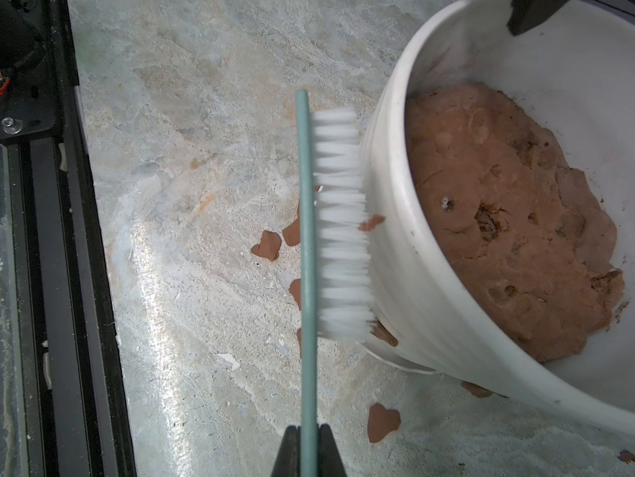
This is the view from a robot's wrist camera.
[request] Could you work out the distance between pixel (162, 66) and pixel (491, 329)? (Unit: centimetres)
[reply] Taking depth into account, pixel (162, 66) and pixel (491, 329) are 33.5 centimetres apart.
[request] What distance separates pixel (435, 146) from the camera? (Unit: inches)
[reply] Pixel (435, 146) is at a depth of 5.9 inches.
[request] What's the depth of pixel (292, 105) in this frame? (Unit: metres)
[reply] The distance between the lens and pixel (292, 105) is 0.278 metres.
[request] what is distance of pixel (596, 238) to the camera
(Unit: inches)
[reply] In camera coordinates, pixel (596, 238) has a depth of 6.5 inches.
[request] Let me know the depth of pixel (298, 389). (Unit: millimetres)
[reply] In camera coordinates, pixel (298, 389) has a depth of 236 millimetres.
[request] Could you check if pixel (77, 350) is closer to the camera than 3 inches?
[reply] no
